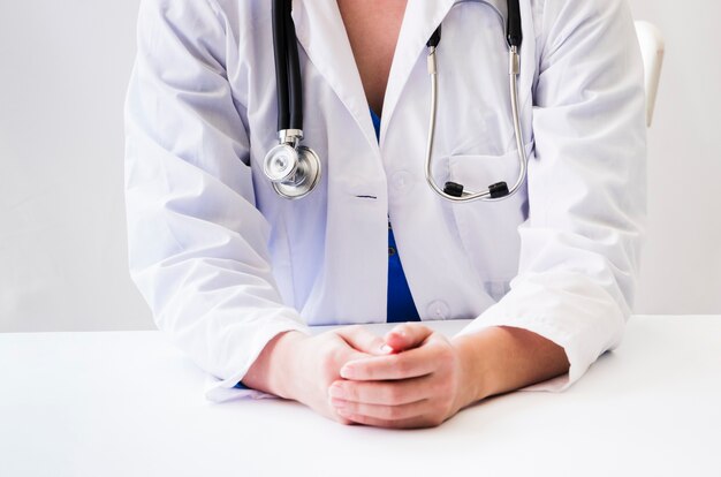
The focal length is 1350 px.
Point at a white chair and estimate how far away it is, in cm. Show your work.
Position in the image: (651, 61)
Opposite edges: (650, 23), (650, 126)
Apparent span = 126 - 23 = 103 px
True span ≈ 12.2 cm
Distance from the camera = focal length × true span / apparent span = 1350 × 12.2 / 103 = 159.9 cm
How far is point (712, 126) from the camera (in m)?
2.147
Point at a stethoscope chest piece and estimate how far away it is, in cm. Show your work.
Position in the image: (293, 171)
Opposite edges: (266, 154), (317, 184)
Apparent span = √((317 - 266)² + (184 - 154)²) = 59 px
True span ≈ 5.8 cm
Distance from the camera = focal length × true span / apparent span = 1350 × 5.8 / 59 = 132.7 cm
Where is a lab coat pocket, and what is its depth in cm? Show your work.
Position in the image: (491, 217)
Opposite edges: (485, 156), (496, 298)
Apparent span = √((496 - 485)² + (298 - 156)²) = 142 px
True span ≈ 14.7 cm
Distance from the camera = focal length × true span / apparent span = 1350 × 14.7 / 142 = 139.8 cm
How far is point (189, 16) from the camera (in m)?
1.355
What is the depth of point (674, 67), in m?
2.142
